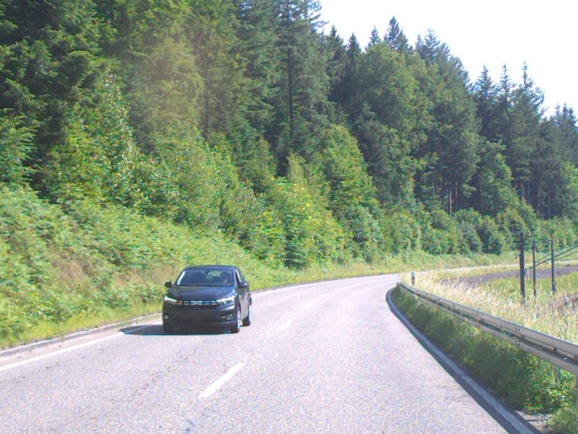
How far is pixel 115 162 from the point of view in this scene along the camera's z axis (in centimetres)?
3749

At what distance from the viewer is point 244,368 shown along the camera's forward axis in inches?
573

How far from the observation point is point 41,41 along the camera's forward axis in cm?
2826

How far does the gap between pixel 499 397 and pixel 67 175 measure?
2468 centimetres

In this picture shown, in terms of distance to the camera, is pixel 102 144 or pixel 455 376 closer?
pixel 455 376

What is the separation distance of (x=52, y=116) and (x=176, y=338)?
1250cm

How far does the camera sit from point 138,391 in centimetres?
1198

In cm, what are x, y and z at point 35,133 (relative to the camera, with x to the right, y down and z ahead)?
(-682, -212, 2660)

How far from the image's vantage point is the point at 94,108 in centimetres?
3230

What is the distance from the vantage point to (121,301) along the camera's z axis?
25.0 meters

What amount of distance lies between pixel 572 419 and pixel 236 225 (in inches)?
2319

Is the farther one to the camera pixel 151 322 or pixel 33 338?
pixel 151 322

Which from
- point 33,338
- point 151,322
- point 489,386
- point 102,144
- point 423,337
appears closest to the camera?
point 489,386

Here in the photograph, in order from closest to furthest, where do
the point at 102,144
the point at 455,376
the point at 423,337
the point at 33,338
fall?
the point at 455,376 → the point at 33,338 → the point at 423,337 → the point at 102,144

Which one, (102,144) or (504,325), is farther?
(102,144)

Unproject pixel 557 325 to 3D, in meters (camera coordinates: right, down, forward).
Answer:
(3.24, 1.24, 11.46)

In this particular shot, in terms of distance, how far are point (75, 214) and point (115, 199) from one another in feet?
23.1

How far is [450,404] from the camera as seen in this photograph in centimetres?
1095

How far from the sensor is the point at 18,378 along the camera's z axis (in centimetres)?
1351

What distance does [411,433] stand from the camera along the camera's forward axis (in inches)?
359

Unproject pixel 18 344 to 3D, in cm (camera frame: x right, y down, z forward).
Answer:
(-465, 209, 1682)

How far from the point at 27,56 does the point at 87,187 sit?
8238 millimetres

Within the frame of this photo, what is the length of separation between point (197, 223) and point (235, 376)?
41184 mm
